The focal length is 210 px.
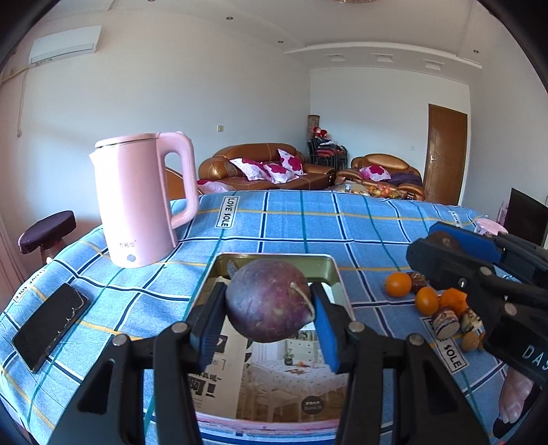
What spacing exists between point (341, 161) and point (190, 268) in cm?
409.3

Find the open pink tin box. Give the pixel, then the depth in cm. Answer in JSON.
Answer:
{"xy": [274, 373], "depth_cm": 15.9}

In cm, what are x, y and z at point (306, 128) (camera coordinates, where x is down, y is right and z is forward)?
(-228.6, 84.2, 408.8)

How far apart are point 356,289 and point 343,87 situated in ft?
15.400

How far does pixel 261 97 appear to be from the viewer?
2873mm

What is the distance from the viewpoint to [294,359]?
0.174 meters

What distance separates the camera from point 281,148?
3.181 metres

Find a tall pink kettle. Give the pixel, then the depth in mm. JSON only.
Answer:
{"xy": [142, 199], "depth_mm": 283}

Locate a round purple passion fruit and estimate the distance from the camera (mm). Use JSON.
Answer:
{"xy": [269, 305], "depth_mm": 92}

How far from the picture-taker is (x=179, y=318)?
215mm

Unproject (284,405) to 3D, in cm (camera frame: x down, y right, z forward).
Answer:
(14.1, 1.4, 12.9)

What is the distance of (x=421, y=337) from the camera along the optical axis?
0.061 metres

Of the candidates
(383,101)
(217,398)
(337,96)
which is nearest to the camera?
(217,398)

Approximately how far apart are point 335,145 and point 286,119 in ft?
3.445

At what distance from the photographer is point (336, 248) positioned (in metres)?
0.355

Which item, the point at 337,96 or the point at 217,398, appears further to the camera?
the point at 337,96

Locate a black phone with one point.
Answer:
(50, 332)

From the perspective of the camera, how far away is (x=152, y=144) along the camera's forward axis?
26.9 cm

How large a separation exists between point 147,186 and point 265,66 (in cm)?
367.9

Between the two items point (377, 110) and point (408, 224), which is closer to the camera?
point (408, 224)

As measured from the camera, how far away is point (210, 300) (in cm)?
9.7
